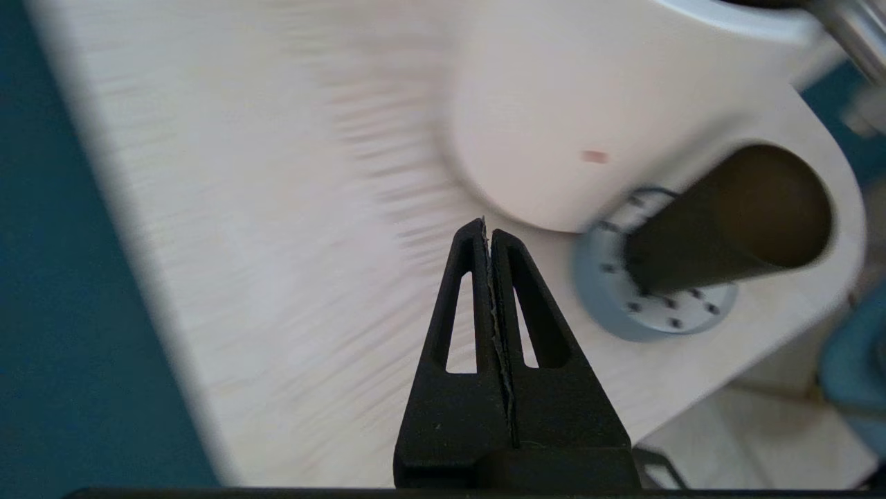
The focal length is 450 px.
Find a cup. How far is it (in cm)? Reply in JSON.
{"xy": [726, 221], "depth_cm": 25.8}
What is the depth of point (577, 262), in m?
0.39
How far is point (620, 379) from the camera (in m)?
0.38
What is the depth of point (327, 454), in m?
0.33
